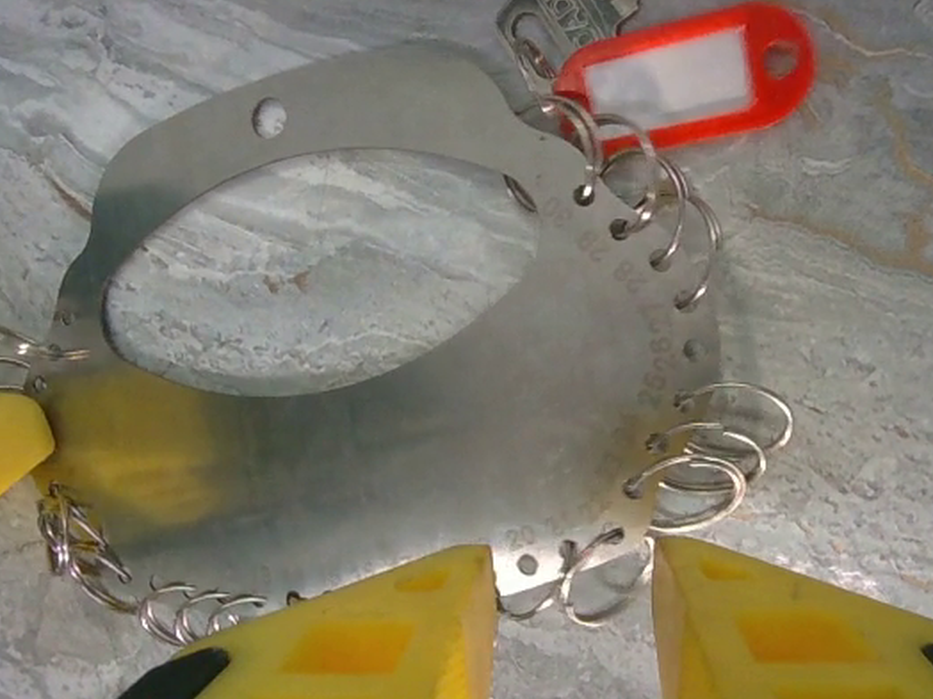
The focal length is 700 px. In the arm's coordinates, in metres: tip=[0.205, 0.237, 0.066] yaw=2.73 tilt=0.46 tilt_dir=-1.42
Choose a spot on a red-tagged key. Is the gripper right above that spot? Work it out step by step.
Red-tagged key: pixel (688, 64)
Going straight down, the gripper lands at: (638, 468)
Offset right in the picture ≈ 0.012 m
Offset up in the picture ≈ 0.080 m
Picture right, in the arm's axes = (cos(yaw), sin(yaw)) = (cos(2.73), sin(2.73)) = (-0.916, 0.400)
Picture up, in the arm's axes = (-sin(yaw), cos(yaw)) = (-0.400, -0.916)
Move = offset right · picture right + offset up · picture up = 0.012 · (-0.916, 0.400) + 0.080 · (-0.400, -0.916) = (-0.043, -0.068) m
New position = tip + move = (0.205, 0.237) + (-0.043, -0.068) = (0.162, 0.169) m
Distance to move = √((-0.043)² + (-0.068)²) = 0.080 m
Lined up (within 0.02 m)? 0.080 ≥ 0.02, so no
